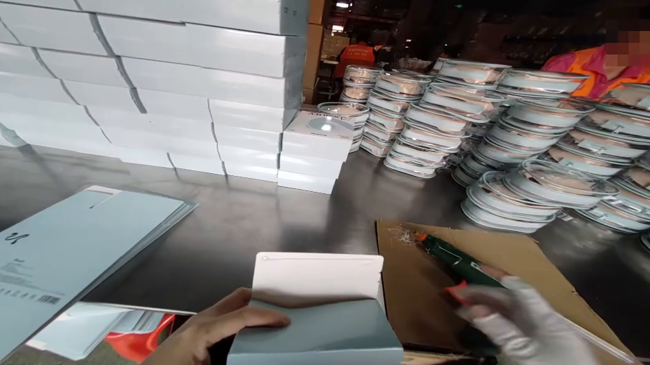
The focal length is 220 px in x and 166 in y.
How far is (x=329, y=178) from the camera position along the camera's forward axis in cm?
50.5

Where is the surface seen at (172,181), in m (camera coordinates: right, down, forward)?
(-0.388, -0.005, 0.551)

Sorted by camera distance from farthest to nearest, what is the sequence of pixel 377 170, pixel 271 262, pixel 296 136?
pixel 377 170 → pixel 296 136 → pixel 271 262

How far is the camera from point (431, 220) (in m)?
0.874

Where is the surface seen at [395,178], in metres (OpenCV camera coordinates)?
(0.230, -0.020, 0.716)

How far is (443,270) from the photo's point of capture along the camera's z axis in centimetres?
38.8

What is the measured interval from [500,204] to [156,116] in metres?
0.769

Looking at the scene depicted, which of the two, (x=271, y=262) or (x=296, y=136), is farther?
(x=296, y=136)

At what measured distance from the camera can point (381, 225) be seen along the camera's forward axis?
1.537 ft

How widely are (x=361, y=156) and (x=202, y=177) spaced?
52.2cm

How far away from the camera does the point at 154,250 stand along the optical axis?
388 millimetres

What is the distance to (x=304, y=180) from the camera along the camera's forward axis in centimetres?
52.7

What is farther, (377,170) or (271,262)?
(377,170)

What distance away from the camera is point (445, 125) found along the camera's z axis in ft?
1.671

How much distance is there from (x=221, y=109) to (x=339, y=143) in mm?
240

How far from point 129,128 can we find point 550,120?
3.000 feet

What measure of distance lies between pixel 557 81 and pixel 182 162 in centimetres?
97.1

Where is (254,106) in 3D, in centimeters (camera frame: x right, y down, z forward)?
(-12.6, -18.2, 37.9)

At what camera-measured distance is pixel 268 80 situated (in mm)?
329

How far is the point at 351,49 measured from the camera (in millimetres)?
2775

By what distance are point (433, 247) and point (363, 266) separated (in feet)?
0.740

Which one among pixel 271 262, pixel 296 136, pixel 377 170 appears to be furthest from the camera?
pixel 377 170
